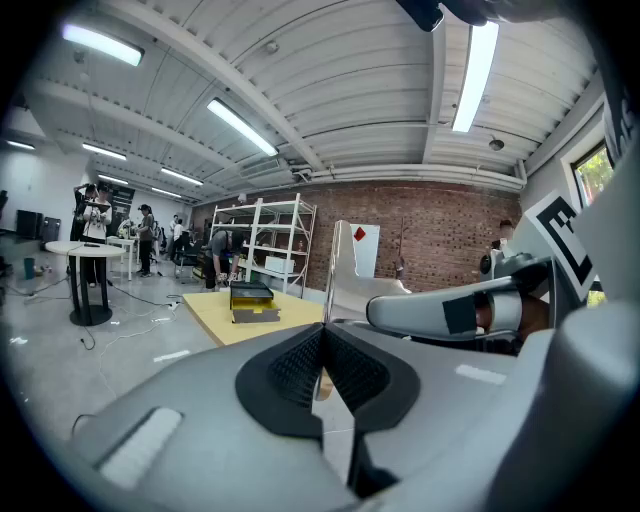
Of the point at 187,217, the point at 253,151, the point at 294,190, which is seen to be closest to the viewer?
the point at 253,151

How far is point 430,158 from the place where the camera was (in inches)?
308.09

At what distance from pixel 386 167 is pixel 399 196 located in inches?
86.79

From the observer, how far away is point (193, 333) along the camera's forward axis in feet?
17.922

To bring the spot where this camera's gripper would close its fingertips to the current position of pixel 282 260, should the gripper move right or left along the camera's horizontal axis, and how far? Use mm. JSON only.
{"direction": "left", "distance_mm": 2912}

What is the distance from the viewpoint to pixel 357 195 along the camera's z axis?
1078.3 centimetres

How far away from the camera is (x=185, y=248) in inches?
506.63

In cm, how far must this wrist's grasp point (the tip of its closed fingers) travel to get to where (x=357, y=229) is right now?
825.7

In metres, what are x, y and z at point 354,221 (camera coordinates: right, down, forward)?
(2.090, -2.357, 10.693)

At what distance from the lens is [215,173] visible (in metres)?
12.227

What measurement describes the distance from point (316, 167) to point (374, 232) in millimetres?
7100

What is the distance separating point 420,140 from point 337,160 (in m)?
6.034

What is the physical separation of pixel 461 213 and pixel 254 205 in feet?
49.593

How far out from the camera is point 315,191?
39.993 feet

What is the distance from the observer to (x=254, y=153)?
404.28 inches

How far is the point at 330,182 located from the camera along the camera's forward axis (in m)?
11.691

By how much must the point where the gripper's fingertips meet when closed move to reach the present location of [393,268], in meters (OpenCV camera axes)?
(4.424, 0.888, 9.283)

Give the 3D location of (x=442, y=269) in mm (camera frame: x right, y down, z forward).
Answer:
(7324, 968, 8125)

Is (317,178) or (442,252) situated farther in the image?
(317,178)

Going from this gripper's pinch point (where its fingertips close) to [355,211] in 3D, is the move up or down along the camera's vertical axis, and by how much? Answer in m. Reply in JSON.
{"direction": "up", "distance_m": 3.170}

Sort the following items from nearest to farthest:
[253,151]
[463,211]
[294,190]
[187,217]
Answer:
[463,211]
[253,151]
[294,190]
[187,217]

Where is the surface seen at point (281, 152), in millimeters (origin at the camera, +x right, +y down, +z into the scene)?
(-3356, -7768, 10082)

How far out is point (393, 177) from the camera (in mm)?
9366

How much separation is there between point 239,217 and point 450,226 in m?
18.411

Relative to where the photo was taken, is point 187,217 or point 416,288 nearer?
point 416,288

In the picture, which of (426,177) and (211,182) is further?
(211,182)

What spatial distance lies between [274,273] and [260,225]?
12.513 feet
